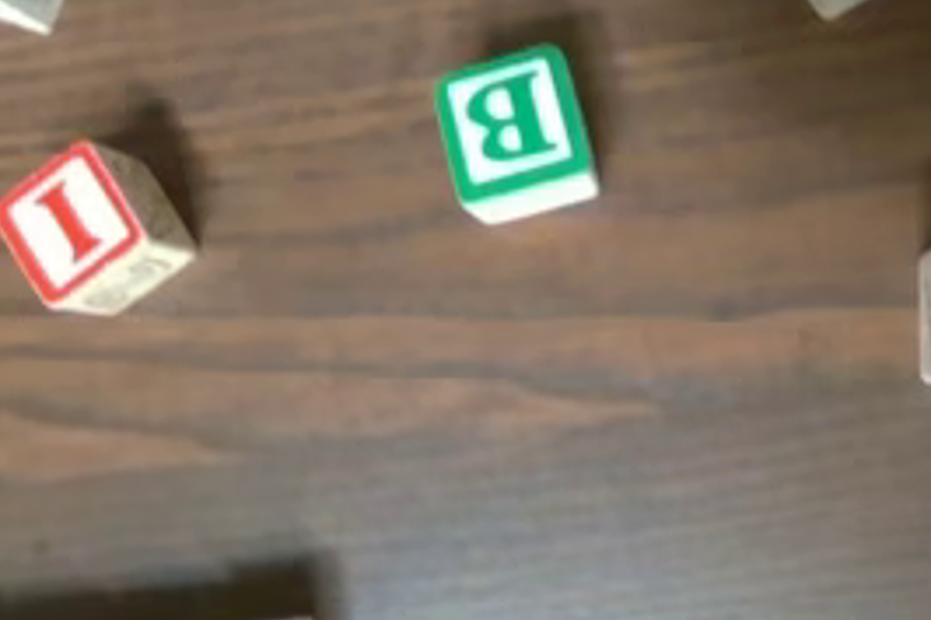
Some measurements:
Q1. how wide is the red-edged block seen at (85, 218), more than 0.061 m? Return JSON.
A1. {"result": false}

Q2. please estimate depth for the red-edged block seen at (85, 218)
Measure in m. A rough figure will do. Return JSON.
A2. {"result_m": 0.26}

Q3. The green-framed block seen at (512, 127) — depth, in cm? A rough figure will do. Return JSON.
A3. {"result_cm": 25}

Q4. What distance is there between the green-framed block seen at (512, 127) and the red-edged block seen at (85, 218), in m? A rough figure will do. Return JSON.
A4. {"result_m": 0.10}

